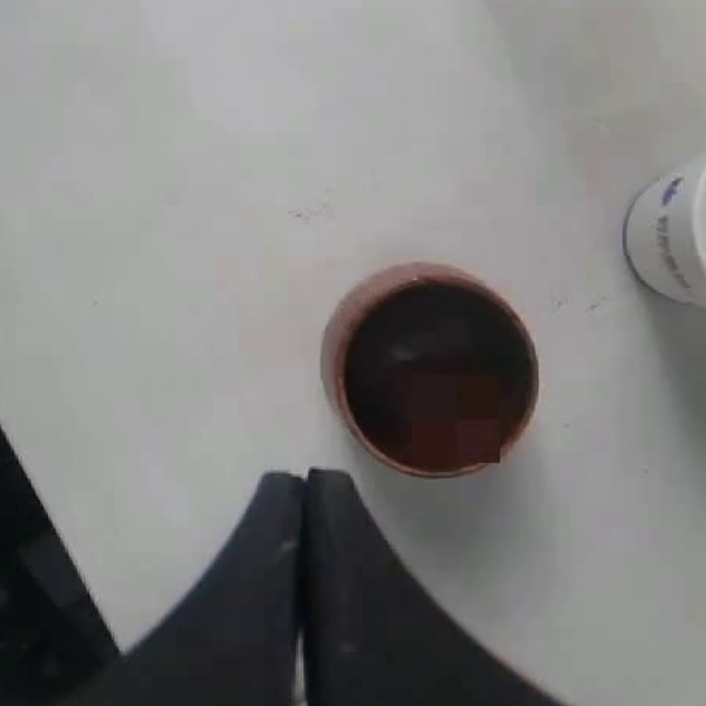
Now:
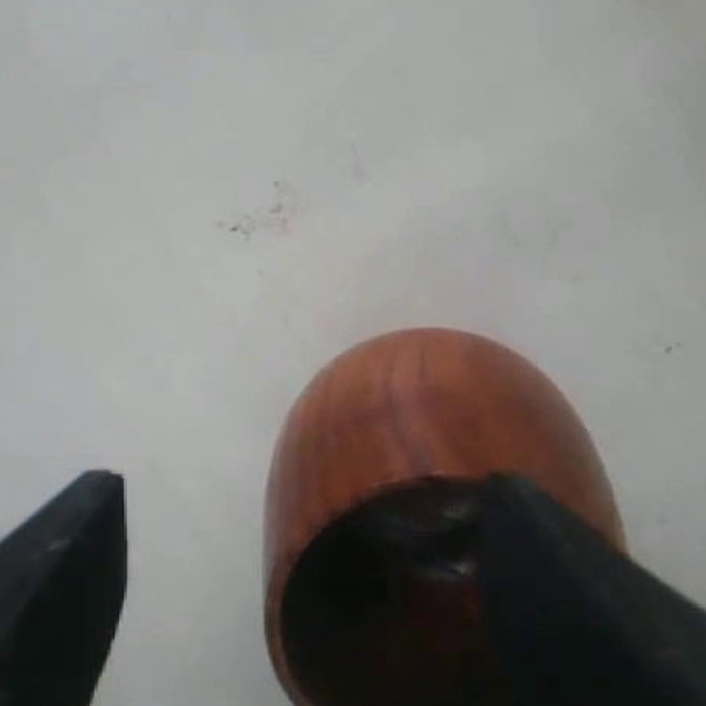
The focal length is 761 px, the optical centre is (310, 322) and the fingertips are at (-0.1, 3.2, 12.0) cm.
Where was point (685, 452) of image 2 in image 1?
[575, 375]
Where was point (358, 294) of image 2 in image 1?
[372, 257]
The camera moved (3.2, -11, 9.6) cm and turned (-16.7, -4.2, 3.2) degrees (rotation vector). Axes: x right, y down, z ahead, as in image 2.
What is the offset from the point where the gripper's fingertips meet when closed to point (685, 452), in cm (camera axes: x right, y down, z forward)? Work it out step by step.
Same point in image 1: (575, 375)
Lens distortion: small
With the camera's turn undone = (575, 375) rotated by (16.7, 4.2, -3.2) degrees = (644, 131)
Shift in y = 131 - 452 = -321 px
Pixels from centre = 131 - 322 = -191 px
Depth = (focal length * move down - pixels from centre * move ahead) / shift = (761 * (-11) - (-191) * 9.6) / (-321) = (-8371 - (-1833.6)) / (-321) = -6537.4 / (-321) = 20.4 cm
Right of the camera: about 9.9 cm
Down from the camera: about 3.5 cm
From the fingertips = (right, down, depth) - fingertips = (9.9, 3.5, 20.4) - (-0.1, 3.2, 12.0) = (10.0, 0.3, 8.4) cm
Would closing now pinch that exact spot? no
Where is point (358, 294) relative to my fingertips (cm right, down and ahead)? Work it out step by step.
Same point in image 1: (372, 257)
Lens distortion: small
With the camera's turn undone = (372, 257) rotated by (16.7, 4.2, -3.2) degrees = (425, 14)
Shift in y = 14 - 294 = -280 px
Pixels from centre = 14 - 322 = -308 px
Depth = (focal length * move down - pixels from centre * move ahead) / shift = (761 * (-11) - (-308) * 9.6) / (-280) = (-8371 - (-2956.8)) / (-280) = -5414.2 / (-280) = 19.3 cm
Right of the camera = (x - centre x) * depth / focal length = (358 - 310) * 19.3 / 761 = 1.2 cm
Down from the camera = (y - centre y) * depth / focal length = (294 - 322) * 19.3 / 761 = -0.7 cm
From the fingertips = (right, down, depth) - fingertips = (1.2, -0.7, 19.3) - (-0.1, 3.2, 12.0) = (1.3, -3.9, 7.3) cm
Would closing now pinch that exact spot? no
